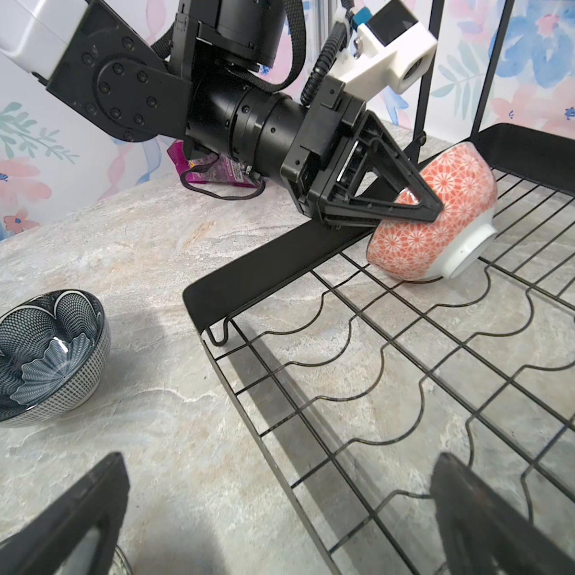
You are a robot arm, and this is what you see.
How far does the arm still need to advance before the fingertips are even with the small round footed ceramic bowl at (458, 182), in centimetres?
18.2 cm
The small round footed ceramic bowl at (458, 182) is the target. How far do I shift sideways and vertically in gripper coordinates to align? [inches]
5.0 in to the right and 1.9 in up
